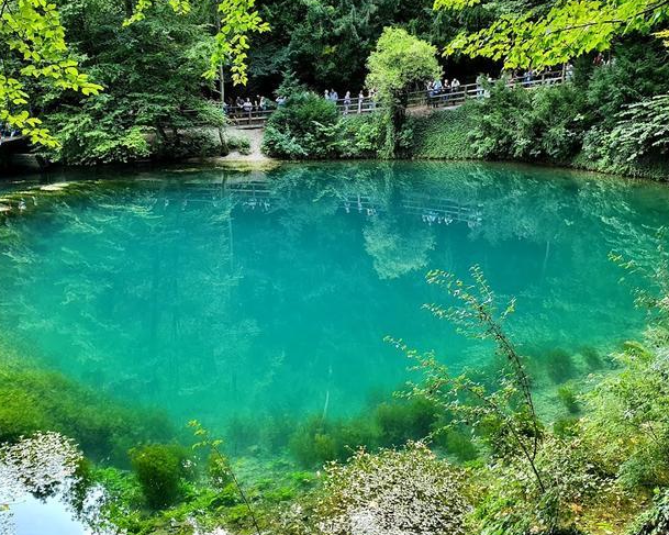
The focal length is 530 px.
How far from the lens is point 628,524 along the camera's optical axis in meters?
3.60

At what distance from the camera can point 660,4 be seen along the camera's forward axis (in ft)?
10.7

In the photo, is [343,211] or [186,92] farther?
[186,92]

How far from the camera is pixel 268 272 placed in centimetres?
1286

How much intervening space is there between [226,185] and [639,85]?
1648 centimetres

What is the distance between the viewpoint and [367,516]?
477 centimetres

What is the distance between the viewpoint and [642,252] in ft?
40.2

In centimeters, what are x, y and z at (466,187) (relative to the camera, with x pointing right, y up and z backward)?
(526, 320, -2086)

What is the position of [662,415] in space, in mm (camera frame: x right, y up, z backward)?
(2524, -1139, -3973)

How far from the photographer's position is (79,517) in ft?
16.7

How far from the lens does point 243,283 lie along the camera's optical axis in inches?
478

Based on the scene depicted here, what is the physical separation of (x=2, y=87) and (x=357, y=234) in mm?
12599

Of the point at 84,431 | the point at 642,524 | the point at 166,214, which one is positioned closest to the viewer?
the point at 642,524

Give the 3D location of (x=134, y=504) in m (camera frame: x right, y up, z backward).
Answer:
(-1.96, -2.33, -5.24)

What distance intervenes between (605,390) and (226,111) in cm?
2969

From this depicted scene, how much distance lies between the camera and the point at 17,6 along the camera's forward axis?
12.0 ft

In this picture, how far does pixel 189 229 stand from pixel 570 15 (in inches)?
562

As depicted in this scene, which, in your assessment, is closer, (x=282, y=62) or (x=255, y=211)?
(x=255, y=211)

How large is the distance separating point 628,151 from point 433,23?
14.5 metres

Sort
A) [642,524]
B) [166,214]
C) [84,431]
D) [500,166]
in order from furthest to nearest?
[500,166] > [166,214] > [84,431] > [642,524]

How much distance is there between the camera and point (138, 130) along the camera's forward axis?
2246cm

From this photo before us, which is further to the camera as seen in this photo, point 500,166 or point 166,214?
point 500,166

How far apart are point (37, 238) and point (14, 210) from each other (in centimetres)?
346
